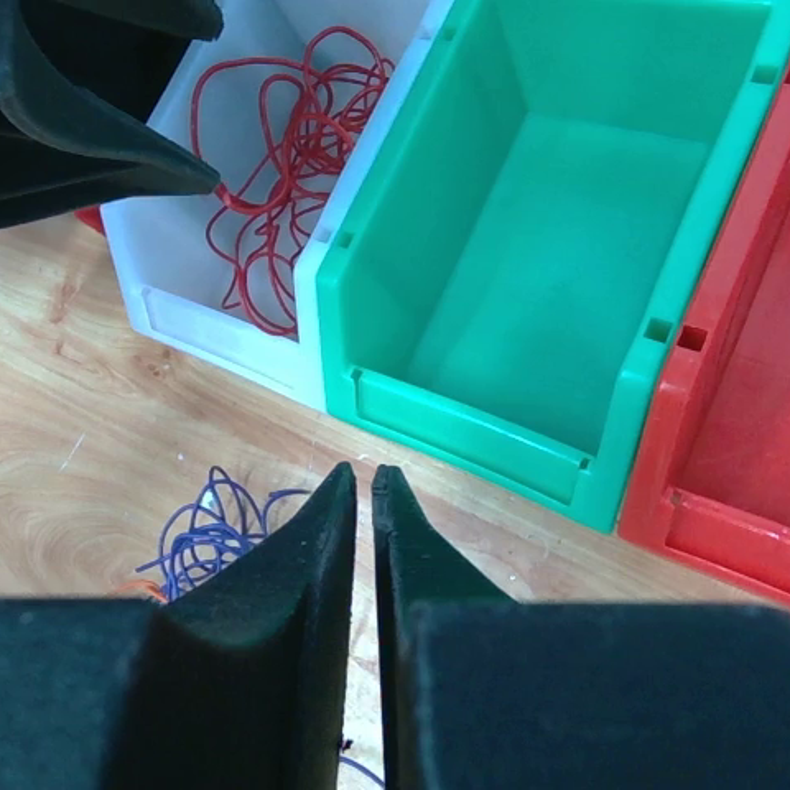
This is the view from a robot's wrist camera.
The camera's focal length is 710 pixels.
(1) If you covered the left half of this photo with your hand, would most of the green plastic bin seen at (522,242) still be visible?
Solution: yes
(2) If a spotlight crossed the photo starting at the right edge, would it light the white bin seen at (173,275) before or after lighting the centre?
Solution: after
